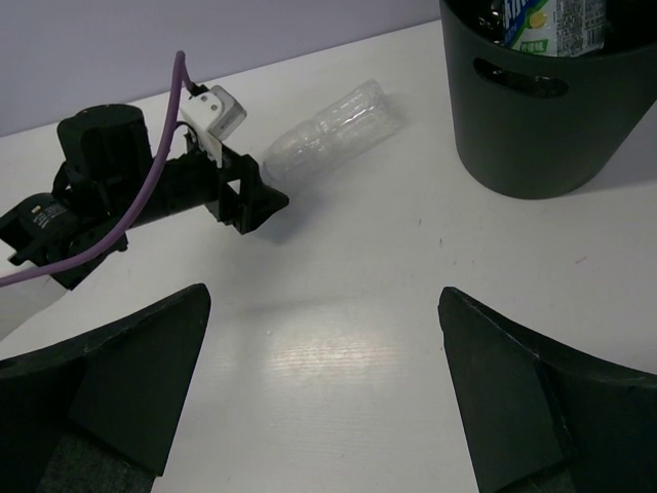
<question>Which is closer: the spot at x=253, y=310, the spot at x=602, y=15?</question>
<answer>the spot at x=602, y=15</answer>
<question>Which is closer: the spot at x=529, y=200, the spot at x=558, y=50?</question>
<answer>the spot at x=558, y=50</answer>
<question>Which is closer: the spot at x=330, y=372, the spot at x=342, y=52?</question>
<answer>the spot at x=330, y=372</answer>
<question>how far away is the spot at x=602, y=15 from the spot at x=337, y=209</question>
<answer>329mm</answer>
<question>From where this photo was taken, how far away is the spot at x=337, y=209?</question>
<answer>529mm</answer>
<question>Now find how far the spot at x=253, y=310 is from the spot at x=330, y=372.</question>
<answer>130mm</answer>
